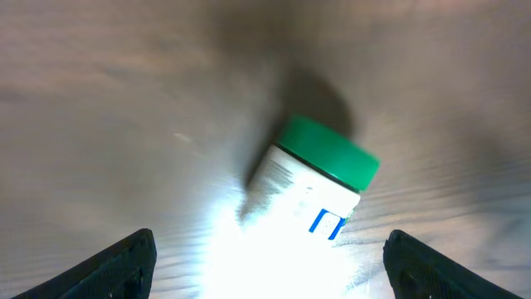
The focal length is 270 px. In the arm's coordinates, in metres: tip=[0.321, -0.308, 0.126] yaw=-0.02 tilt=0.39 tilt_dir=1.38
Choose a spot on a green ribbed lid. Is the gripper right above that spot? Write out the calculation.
Green ribbed lid: pixel (309, 139)
Where the gripper would land: (257, 191)
Offset right in the picture ≈ 0.032 m
Offset up in the picture ≈ 0.035 m
Picture right, in the arm's axes = (cos(yaw), sin(yaw)) = (cos(-0.02), sin(-0.02)) = (1.000, -0.020)
Picture up, in the arm's axes = (-sin(yaw), cos(yaw)) = (0.020, 1.000)
Move = offset right * picture right + offset up * picture up = 0.032 * (1.000, -0.020) + 0.035 * (0.020, 1.000) = (0.033, 0.034) m
Goal = tip + move = (0.321, -0.308) + (0.033, 0.034) = (0.354, -0.274) m
Length of the move = sqrt(0.033^2 + 0.034^2) = 0.047 m
Lined up (within 0.02 m)? 0.047 >= 0.02, so no
